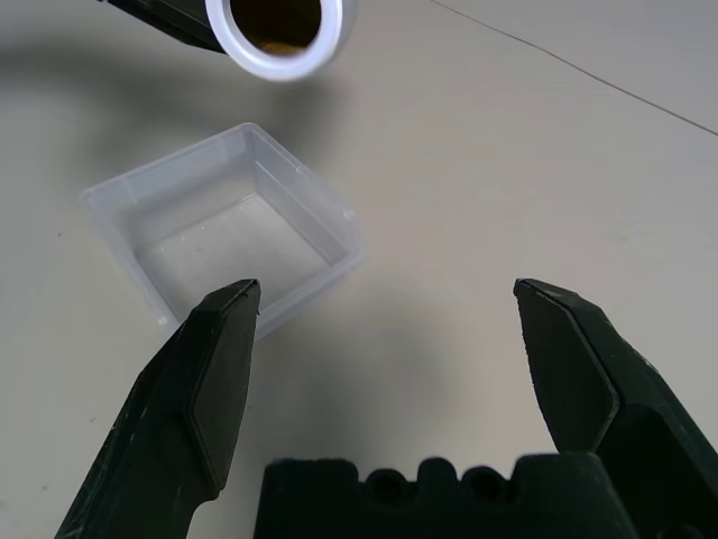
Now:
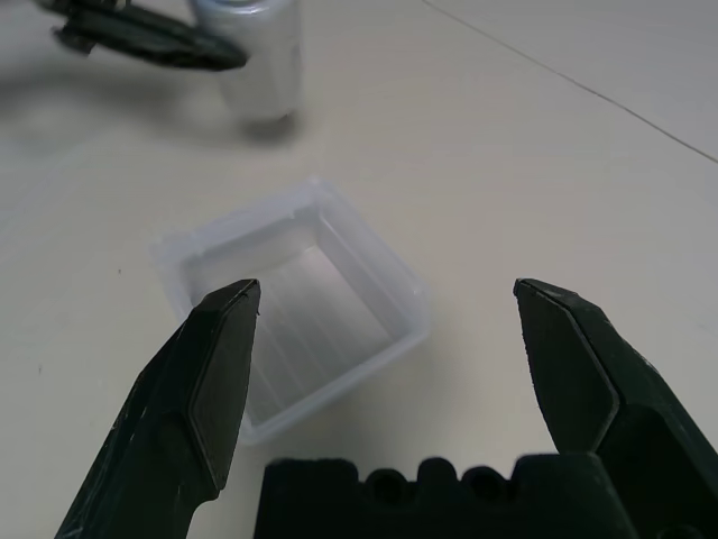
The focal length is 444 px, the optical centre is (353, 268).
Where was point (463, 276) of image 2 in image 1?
[395, 206]
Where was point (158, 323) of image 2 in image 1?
[99, 271]
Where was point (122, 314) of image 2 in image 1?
[62, 265]
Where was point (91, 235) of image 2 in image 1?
[24, 195]
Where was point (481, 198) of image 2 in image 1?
[412, 135]
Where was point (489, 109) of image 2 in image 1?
[420, 54]
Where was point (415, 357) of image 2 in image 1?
[351, 280]
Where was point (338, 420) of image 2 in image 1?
[279, 340]
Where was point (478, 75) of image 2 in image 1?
[409, 23]
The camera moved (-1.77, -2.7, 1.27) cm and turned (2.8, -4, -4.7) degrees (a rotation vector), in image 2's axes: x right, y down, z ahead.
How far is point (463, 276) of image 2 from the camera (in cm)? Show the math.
In image 1: (395, 206)
Lens distortion: small
With the camera's turn undone = (395, 206) rotated by (-2.8, 4, 4.7) degrees = (430, 232)
Disparity in y = 232 − 276 = -44 px
Pixels from centre = 232 − 268 = -36 px
Depth = (focal length × move down − pixels from centre × move ahead) ÷ disparity = (444 × (-2.7) − (-36) × 1.27) ÷ (-44) = (-1198.8 − (-45.72)) ÷ (-44) = -1153.08 ÷ (-44) = 26.2 cm
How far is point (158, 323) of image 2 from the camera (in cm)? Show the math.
In image 1: (99, 271)
Lens distortion: small
With the camera's turn undone = (99, 271) rotated by (-2.8, 4, 4.7) degrees = (138, 273)
Disparity in y = 273 − 323 = -50 px
Pixels from centre = 273 − 268 = 5 px
Depth = (focal length × move down − pixels from centre × move ahead) ÷ disparity = (444 × (-2.7) − 5 × 1.27) ÷ (-50) = (-1198.8 − 6.35) ÷ (-50) = -1205.15 ÷ (-50) = 24.1 cm
